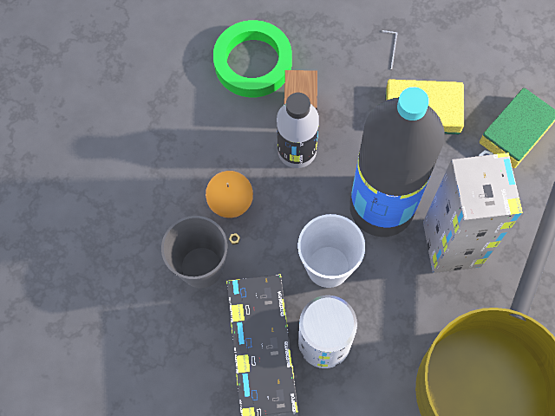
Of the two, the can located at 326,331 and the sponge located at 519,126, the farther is the sponge.
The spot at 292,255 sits 1128 millimeters from the camera.
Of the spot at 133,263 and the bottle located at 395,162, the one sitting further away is the spot at 133,263.
